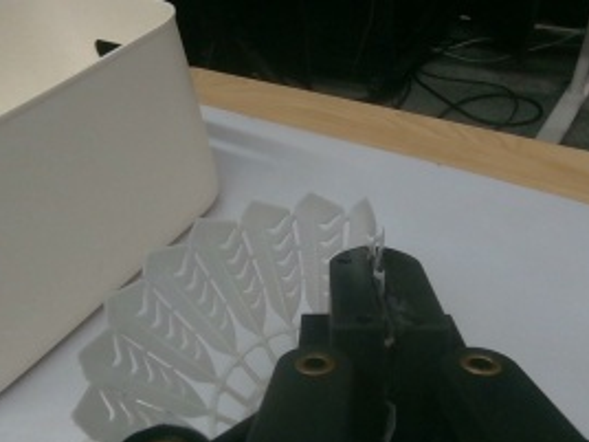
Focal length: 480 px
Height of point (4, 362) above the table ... 1 inch
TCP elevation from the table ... 6 inches
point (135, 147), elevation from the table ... 4 inches
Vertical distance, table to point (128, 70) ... 5 inches
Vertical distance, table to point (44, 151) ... 5 inches
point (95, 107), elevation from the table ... 5 inches
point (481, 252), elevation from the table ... 0 inches
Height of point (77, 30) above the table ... 4 inches
